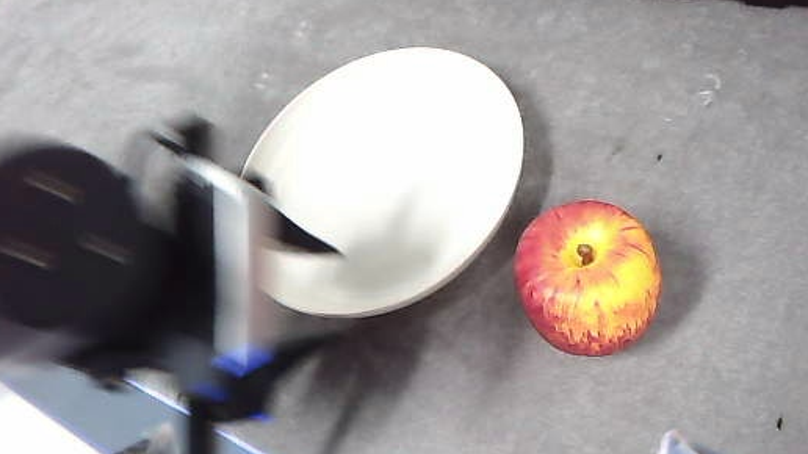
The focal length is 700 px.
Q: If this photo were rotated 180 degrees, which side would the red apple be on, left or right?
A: left
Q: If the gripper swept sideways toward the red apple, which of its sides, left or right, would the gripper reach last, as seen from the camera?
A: right
